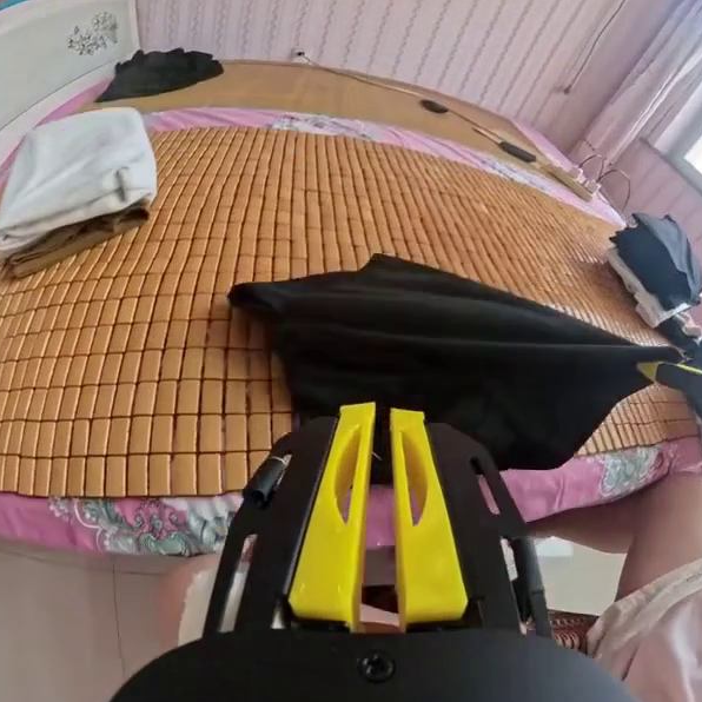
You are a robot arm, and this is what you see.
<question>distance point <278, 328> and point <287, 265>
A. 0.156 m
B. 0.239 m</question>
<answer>A.</answer>
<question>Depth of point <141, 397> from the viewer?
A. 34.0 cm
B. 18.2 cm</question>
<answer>A.</answer>
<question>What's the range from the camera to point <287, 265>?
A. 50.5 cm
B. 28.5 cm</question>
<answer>A.</answer>
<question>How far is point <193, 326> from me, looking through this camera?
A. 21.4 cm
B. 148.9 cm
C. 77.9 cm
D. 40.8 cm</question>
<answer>D.</answer>
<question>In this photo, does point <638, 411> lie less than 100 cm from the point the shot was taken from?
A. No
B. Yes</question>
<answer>B.</answer>
